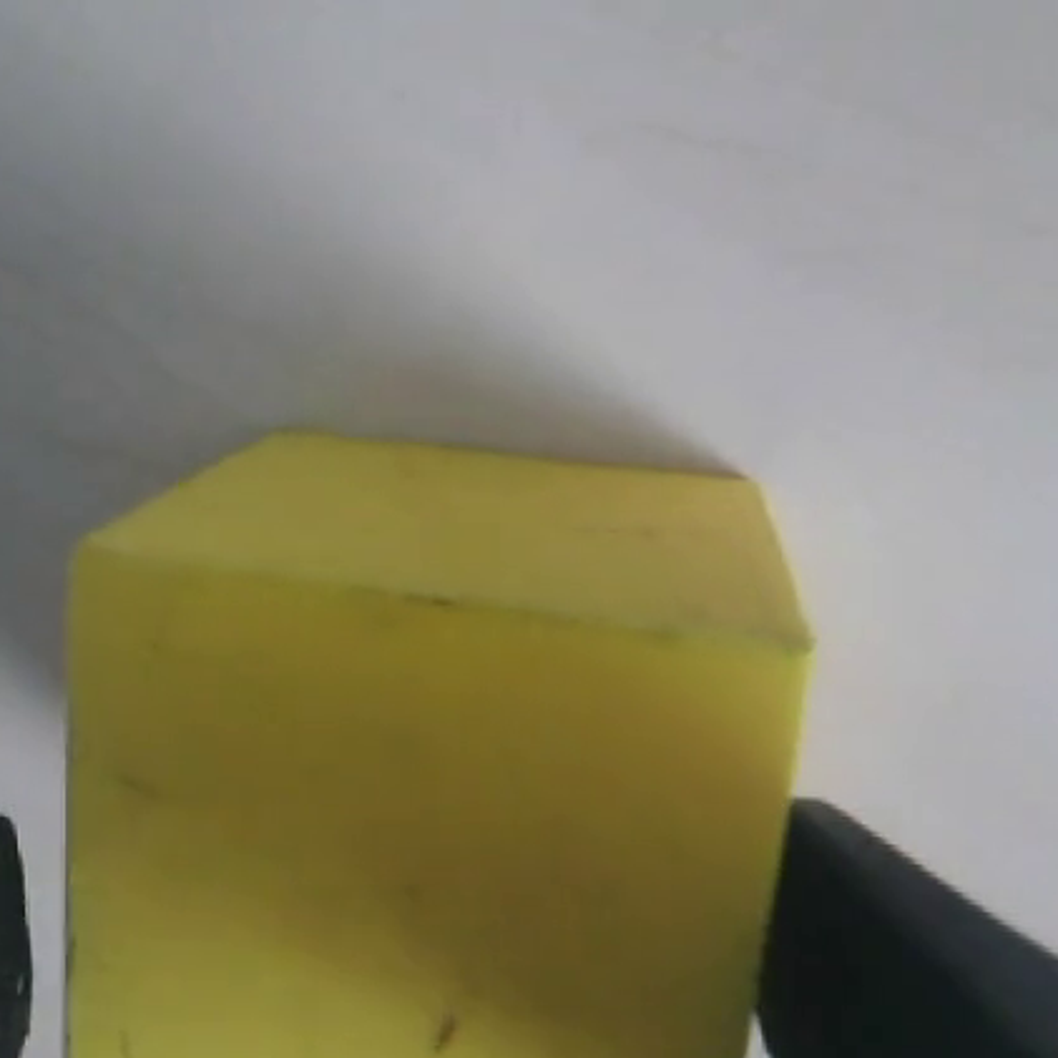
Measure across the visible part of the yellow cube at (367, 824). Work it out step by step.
True span ≈ 5.9 cm
Endpoints: (72, 797), (778, 862)
Apparent span = √((778 − 72)² + (862 − 797)²) = 709 px
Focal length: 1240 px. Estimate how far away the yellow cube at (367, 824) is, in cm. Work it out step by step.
Depth = focal length × true span ÷ apparent span = 1240 × 5.9 ÷ 709 = 10.3 cm
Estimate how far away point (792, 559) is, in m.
0.15
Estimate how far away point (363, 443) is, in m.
0.16
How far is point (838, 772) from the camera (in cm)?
15.7
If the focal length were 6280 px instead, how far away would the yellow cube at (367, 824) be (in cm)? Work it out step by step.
Depth = focal length × true span ÷ apparent span = 6280 × 5.9 ÷ 709 = 52.3 cm
